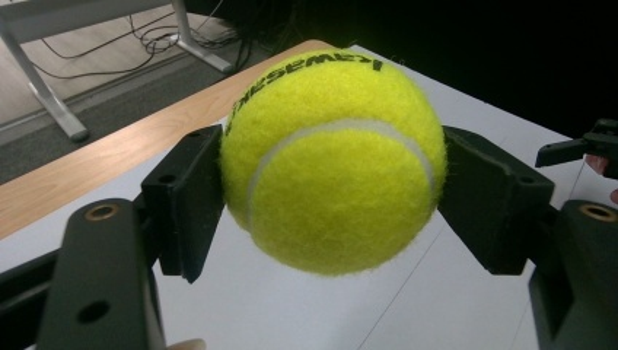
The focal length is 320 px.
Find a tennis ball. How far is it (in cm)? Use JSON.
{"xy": [333, 156], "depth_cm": 6.1}
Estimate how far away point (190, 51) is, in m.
1.907
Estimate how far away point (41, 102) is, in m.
1.476
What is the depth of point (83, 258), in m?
0.058
